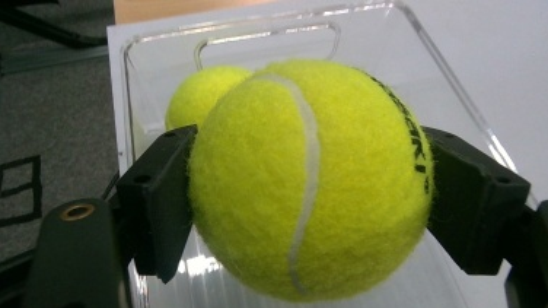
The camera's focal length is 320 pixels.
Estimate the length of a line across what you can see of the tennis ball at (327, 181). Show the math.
Actual span ≈ 6.8 cm
Edge pixels: (190, 181), (432, 181)
Apparent span = 432 - 190 = 242 px
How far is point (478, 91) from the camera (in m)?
0.251
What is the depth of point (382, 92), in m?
0.086
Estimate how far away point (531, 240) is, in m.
0.071
